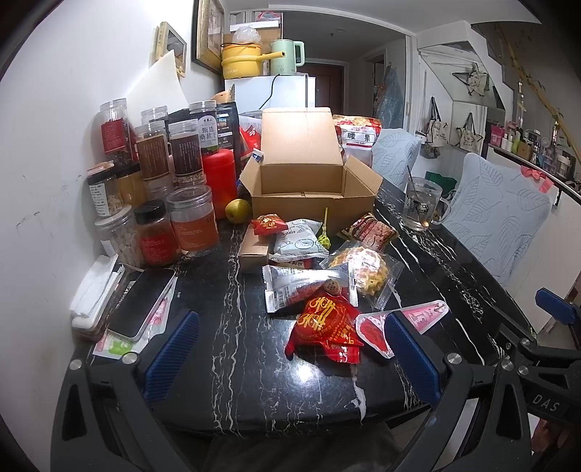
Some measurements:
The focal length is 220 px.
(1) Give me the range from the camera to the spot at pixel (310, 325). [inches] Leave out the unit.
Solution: 8.4
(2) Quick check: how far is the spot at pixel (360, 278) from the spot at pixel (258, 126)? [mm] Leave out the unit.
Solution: 643
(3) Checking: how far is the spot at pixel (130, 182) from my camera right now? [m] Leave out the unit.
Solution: 0.329
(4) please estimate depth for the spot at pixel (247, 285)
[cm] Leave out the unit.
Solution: 32.4
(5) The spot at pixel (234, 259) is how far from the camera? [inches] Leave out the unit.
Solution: 14.8
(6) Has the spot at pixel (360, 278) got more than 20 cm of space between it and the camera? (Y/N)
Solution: Y
